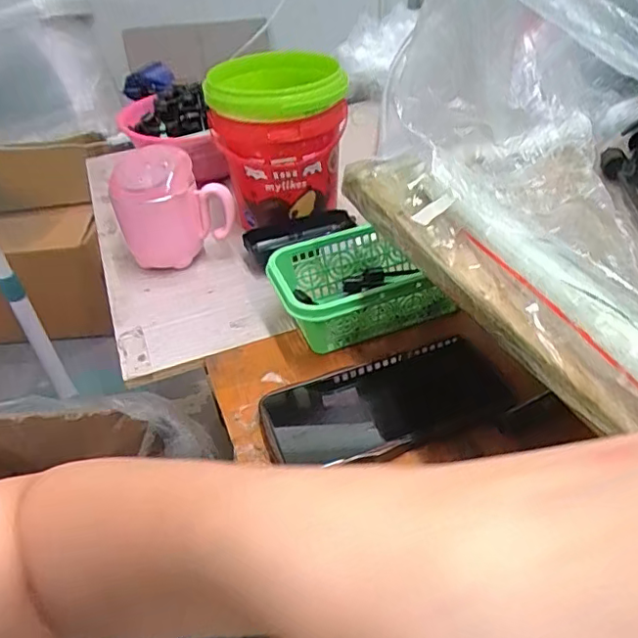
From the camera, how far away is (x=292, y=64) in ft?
1.884

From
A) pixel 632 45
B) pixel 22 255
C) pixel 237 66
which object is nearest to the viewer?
pixel 632 45

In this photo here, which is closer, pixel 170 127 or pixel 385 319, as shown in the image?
pixel 385 319

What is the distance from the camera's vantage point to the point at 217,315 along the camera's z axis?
49.7 centimetres

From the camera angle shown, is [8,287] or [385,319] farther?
[8,287]

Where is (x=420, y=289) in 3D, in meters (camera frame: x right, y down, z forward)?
(0.076, -0.022, 0.420)

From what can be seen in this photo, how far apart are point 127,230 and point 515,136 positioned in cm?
35.8

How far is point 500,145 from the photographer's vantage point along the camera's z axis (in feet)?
1.098

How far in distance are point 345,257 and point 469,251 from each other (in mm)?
197

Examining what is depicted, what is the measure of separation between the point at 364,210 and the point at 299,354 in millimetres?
133

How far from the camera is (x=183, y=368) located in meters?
0.450

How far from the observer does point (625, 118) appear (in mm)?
386

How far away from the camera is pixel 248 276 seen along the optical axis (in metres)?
0.532

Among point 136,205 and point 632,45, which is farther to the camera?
point 136,205

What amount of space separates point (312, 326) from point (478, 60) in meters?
0.202

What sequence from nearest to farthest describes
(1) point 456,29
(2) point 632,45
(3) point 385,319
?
(2) point 632,45
(1) point 456,29
(3) point 385,319

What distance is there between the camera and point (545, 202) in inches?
11.87

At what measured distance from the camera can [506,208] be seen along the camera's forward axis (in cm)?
29.6

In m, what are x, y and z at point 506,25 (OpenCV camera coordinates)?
(0.098, -0.153, 0.290)

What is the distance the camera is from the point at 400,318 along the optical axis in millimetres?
444

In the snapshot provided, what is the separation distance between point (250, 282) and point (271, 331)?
69mm

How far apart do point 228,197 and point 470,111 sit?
0.278 metres

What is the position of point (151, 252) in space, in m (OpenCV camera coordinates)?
(-0.164, -0.065, 0.544)
